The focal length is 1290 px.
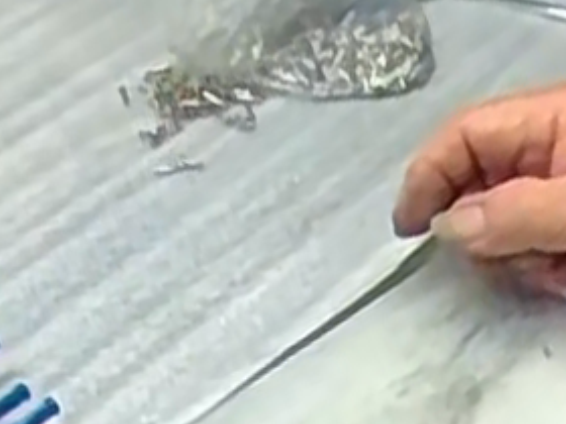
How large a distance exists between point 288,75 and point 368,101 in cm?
3.5

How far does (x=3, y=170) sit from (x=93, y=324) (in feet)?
0.314

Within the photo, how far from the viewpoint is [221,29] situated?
1.680 feet

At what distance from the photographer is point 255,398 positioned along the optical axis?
16.02 inches

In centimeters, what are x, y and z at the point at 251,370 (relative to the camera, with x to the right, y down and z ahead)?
(-1.0, 5.1, 41.6)

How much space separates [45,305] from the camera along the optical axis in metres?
0.454

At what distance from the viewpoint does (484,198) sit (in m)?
0.395

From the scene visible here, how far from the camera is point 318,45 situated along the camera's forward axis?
53.1 cm

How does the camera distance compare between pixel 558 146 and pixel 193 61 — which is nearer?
pixel 558 146

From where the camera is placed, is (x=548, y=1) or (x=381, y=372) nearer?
(x=381, y=372)

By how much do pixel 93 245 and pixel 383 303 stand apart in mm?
114

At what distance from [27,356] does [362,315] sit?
0.112 metres

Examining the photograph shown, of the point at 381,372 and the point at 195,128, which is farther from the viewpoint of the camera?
the point at 195,128

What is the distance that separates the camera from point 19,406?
40.2 centimetres

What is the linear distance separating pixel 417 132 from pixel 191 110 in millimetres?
90

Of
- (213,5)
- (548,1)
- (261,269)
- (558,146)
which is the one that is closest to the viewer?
(558,146)

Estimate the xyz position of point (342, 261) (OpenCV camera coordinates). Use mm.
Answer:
(21, 17, 449)

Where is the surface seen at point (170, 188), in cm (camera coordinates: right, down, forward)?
(-4.2, -0.9, 49.3)

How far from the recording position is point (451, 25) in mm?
545

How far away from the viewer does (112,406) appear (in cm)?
41.4

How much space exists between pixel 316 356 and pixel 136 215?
0.100m

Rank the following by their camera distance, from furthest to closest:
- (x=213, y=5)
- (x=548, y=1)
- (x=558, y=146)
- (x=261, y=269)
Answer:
(x=548, y=1) > (x=213, y=5) > (x=261, y=269) > (x=558, y=146)

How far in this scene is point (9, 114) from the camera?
531 mm
